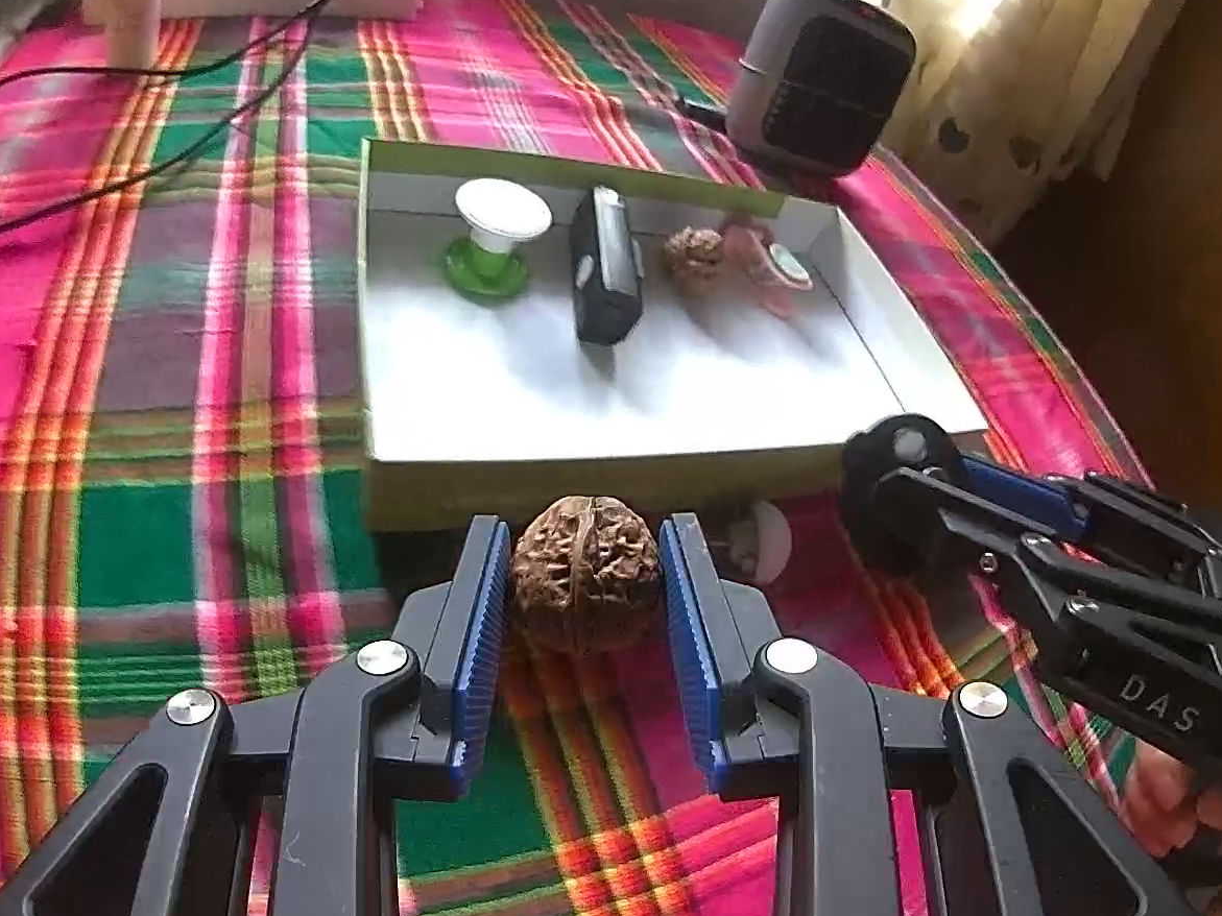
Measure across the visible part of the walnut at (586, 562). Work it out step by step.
Real size ~ 2.9 cm
Endpoints: (584, 496), (589, 653)
Size in the image = sqrt((589 - 584)**2 + (653 - 496)**2) = 157 px
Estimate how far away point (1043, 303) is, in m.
0.94
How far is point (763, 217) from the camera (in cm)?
31.0
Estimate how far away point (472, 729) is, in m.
0.07
